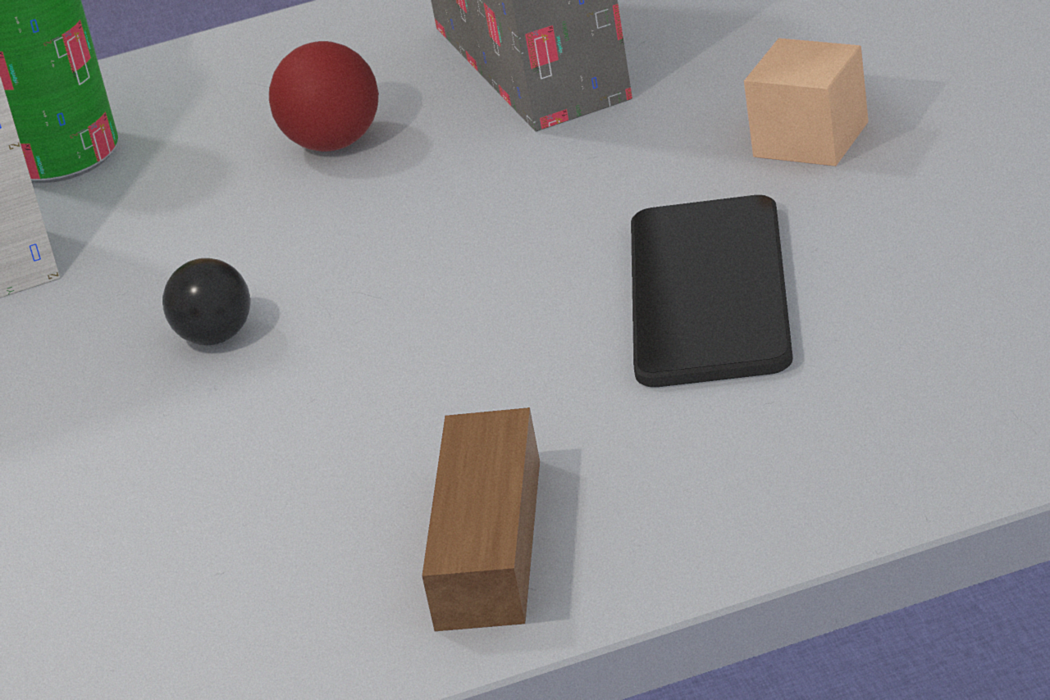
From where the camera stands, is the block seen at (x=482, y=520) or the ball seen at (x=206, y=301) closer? That's the block.
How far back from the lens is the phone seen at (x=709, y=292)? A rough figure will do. The camera is 4 feet from the phone seen at (x=709, y=292).
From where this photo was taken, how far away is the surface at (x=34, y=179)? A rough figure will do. Close to 5 feet.
